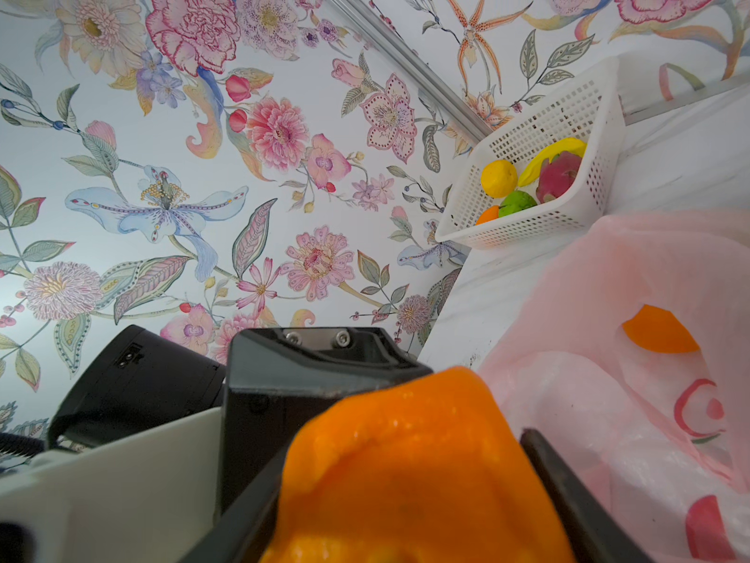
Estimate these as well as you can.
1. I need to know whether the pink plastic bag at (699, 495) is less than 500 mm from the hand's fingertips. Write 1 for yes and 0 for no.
1
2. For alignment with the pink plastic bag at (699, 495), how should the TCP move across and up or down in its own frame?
right: 228 mm, then down: 177 mm
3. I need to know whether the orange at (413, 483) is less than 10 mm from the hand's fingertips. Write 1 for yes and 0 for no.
0
